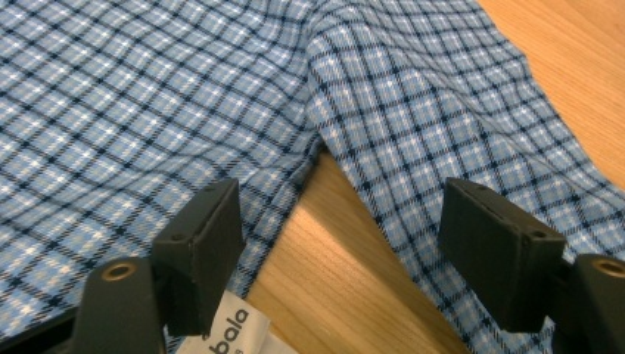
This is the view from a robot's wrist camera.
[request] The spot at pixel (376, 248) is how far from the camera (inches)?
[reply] 5 in.
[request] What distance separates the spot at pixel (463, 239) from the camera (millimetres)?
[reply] 79 mm.
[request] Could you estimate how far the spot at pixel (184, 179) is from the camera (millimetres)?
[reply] 113 mm.
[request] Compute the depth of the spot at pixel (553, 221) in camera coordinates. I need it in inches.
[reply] 5 in.
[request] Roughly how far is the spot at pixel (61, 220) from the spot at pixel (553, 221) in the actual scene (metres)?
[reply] 0.17 m.
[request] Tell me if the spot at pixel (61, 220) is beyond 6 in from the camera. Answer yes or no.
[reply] No.
